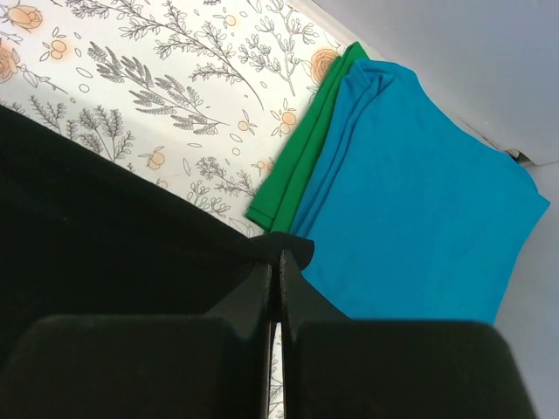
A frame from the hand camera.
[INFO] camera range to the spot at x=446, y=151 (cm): 30.7
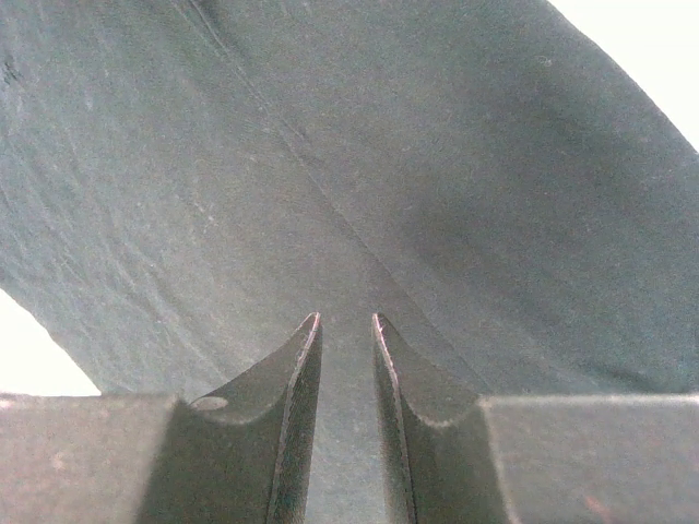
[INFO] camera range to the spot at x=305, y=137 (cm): 19.5
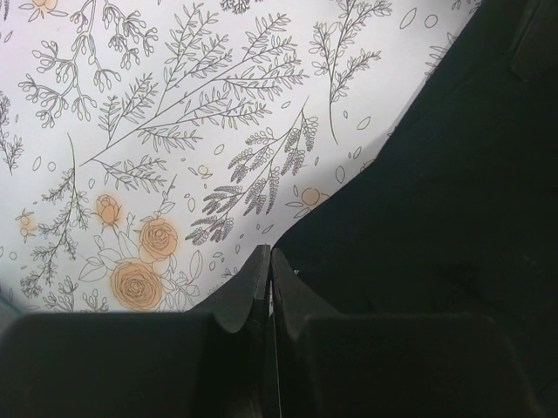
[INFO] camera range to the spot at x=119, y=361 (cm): 3.1
